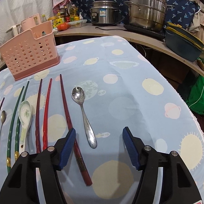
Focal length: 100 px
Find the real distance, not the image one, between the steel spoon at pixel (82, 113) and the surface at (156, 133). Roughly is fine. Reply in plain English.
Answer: Straight-line distance, the steel spoon at pixel (82, 113) to the surface at (156, 133): 12 centimetres.
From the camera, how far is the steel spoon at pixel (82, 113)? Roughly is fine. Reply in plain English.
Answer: As far as I can tell, the steel spoon at pixel (82, 113) is 15 centimetres from the camera.
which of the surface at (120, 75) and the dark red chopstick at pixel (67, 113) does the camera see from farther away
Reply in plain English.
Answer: Checking the surface at (120, 75) against the dark red chopstick at pixel (67, 113), the farther from the camera turns out to be the surface at (120, 75).
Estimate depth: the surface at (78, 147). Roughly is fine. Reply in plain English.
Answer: As far as I can tell, the surface at (78, 147) is 12 centimetres from the camera.
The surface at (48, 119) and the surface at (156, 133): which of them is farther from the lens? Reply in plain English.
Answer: Between the surface at (48, 119) and the surface at (156, 133), the object deeper in the scene is the surface at (48, 119).
